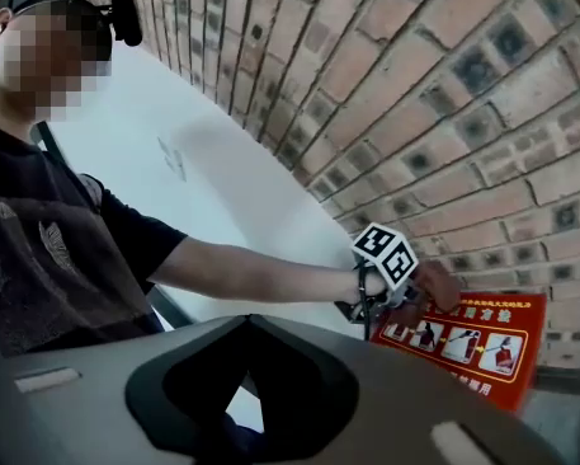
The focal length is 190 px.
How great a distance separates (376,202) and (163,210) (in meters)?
0.63

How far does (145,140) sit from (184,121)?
18.5cm

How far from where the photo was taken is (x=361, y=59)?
217mm

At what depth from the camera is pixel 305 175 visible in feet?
1.63

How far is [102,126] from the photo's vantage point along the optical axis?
0.46 meters

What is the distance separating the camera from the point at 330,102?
0.992 ft

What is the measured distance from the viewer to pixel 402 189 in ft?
1.14

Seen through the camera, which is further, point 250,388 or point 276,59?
point 250,388

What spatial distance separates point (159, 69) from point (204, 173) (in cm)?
45.9

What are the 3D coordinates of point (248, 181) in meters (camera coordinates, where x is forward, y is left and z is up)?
(0.522, 0.117, 0.147)

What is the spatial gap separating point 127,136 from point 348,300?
0.84 m

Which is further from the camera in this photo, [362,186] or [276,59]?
[362,186]

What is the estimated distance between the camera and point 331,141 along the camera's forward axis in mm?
367

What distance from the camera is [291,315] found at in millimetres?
625

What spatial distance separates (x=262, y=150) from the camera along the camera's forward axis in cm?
51.4

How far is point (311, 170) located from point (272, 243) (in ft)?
0.76

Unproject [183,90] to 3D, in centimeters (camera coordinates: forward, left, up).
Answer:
(46.4, 32.8, 46.6)

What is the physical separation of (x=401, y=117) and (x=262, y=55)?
11.04 inches

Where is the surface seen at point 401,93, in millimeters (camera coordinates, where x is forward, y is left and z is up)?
(225, -169, 192)

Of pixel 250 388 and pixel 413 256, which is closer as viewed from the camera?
pixel 413 256

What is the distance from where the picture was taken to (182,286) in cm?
25.6
